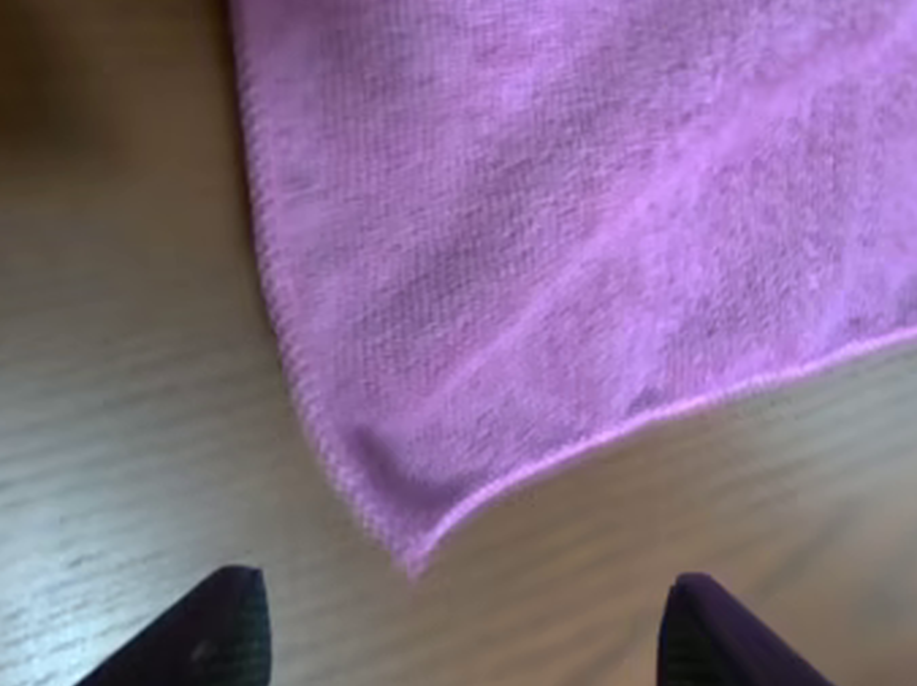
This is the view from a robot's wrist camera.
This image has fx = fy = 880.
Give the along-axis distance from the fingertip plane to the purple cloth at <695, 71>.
11.8 centimetres
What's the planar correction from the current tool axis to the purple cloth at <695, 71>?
right 5.1 centimetres, up 3.4 centimetres
